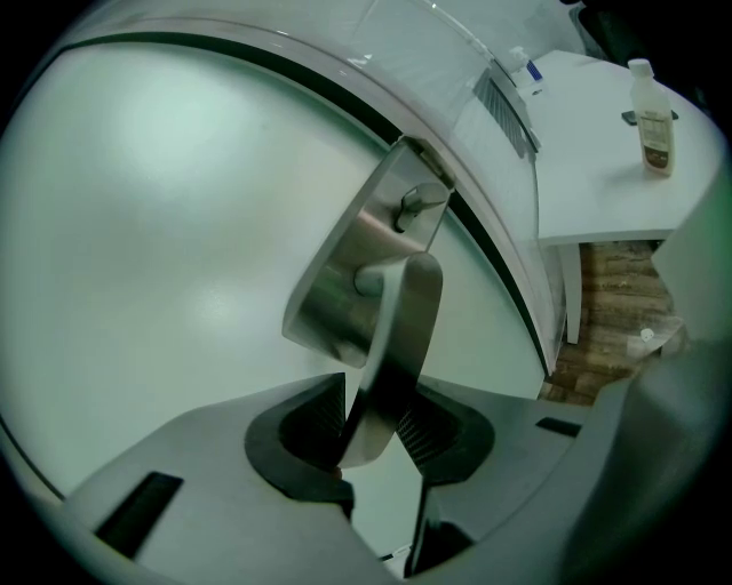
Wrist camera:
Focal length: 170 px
A string stretched from the surface at [343, 167] to the surface at [511, 194] would measure 27.2 cm.
The straight-line distance between the surface at [224, 386] and the surface at [466, 367] is 27.0 cm.
Comparing the surface at [216, 337] and the surface at [466, 367], the more distant object is the surface at [466, 367].
Comparing the surface at [343, 167] with the surface at [511, 194], the object at greater depth is the surface at [511, 194].
The surface at [224, 386] lies at roughly 9.9 cm from the camera.
